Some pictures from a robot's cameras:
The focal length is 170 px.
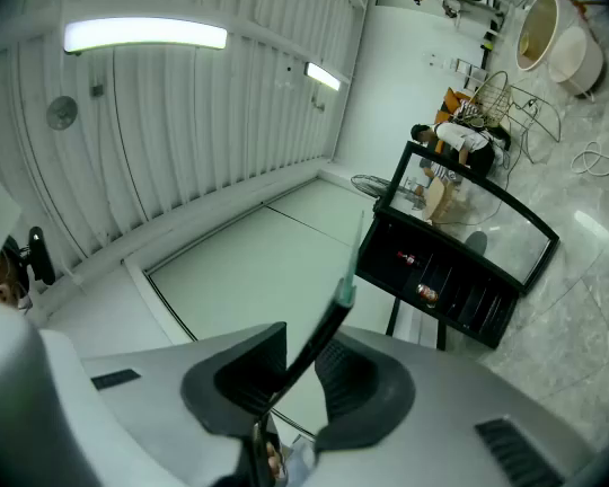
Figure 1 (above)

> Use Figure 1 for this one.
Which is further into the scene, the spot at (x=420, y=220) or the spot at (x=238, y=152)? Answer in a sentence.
The farther one is the spot at (x=238, y=152).
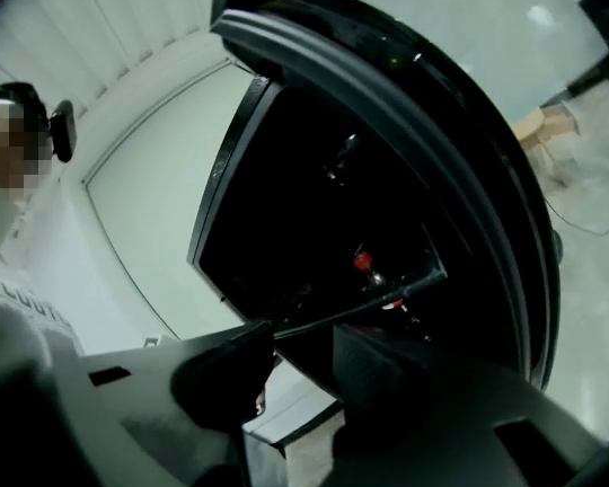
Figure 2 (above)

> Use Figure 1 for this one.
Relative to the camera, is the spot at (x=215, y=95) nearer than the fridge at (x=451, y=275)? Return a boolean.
false
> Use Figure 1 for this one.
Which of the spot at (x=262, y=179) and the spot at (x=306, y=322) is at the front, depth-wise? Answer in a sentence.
The spot at (x=306, y=322) is closest.
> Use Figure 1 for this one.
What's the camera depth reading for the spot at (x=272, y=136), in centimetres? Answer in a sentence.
I'd estimate 218 cm.
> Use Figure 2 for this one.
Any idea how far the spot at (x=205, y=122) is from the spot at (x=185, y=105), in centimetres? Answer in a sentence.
It comes to 32 cm.
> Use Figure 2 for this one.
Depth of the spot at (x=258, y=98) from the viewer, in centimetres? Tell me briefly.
Depth: 11 cm.
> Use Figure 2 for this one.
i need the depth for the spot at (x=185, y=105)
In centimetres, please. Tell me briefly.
Approximately 92 cm.
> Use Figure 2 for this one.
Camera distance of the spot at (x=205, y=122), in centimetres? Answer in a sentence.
It's roughly 94 cm from the lens.
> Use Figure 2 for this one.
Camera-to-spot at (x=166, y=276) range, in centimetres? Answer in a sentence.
The spot at (x=166, y=276) sits about 88 cm away.
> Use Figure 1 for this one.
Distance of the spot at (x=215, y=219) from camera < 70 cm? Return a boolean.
false
